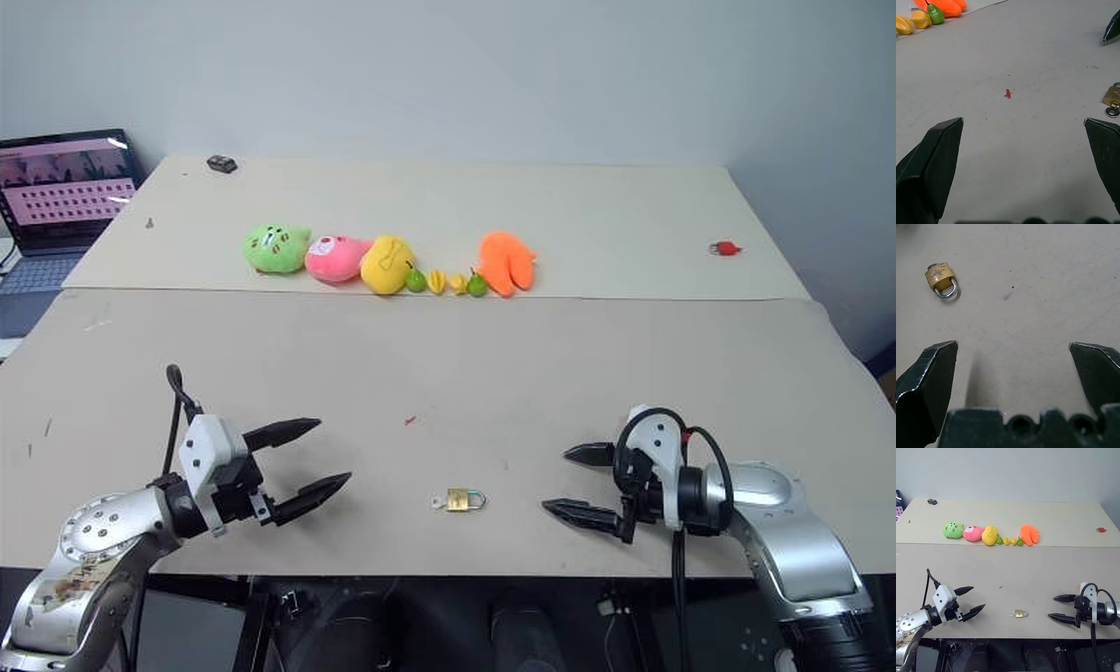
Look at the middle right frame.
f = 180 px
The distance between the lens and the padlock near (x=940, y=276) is 15.5 centimeters.
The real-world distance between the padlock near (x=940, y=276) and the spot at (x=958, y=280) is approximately 1.8 centimeters.
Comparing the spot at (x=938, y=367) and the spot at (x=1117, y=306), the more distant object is the spot at (x=1117, y=306).
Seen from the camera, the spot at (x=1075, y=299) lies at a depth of 13.6 centimeters.
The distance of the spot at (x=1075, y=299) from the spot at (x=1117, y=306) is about 2.7 centimeters.
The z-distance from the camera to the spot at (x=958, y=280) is 16.8 centimeters.
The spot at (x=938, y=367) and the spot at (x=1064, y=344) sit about 8.1 centimeters from each other.
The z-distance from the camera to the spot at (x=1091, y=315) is 12.8 centimeters.
